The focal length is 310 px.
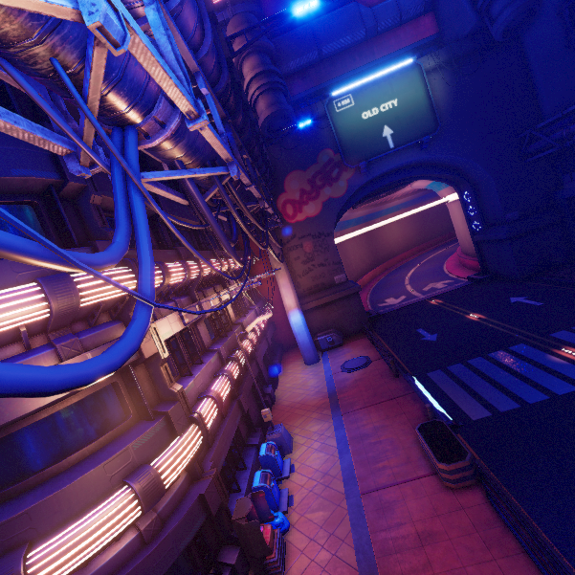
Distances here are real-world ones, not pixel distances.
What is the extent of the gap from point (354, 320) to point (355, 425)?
12903 mm

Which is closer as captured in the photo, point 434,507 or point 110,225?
point 434,507

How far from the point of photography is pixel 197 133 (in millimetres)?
6337

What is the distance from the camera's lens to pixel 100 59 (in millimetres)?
2990

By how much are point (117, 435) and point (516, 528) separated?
9.65 meters

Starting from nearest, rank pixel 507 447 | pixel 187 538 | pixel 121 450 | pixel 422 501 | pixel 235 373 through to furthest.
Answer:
pixel 121 450 → pixel 187 538 → pixel 422 501 → pixel 507 447 → pixel 235 373

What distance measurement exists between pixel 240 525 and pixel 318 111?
2615cm

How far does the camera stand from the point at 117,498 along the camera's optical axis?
6234mm

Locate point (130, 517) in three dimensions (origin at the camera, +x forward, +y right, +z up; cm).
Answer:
(629, -329, -481)

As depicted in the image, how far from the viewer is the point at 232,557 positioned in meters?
8.51

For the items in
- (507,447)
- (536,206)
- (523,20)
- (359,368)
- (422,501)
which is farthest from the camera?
(536,206)

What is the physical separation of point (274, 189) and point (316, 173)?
4134mm

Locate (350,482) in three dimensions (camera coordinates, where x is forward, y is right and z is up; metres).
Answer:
(10.64, 2.19, -6.82)

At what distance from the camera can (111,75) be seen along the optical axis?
3758mm

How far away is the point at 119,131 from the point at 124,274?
13.2 ft

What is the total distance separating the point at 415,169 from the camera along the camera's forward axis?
89.2 ft

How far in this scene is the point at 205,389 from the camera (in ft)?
35.9

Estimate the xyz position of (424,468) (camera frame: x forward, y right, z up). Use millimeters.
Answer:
(10171, 4529, -6006)

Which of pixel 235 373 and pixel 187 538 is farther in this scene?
pixel 235 373

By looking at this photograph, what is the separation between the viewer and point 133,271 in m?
8.14

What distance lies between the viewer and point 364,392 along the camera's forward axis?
53.3ft

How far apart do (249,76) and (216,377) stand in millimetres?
20419

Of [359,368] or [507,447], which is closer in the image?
[507,447]
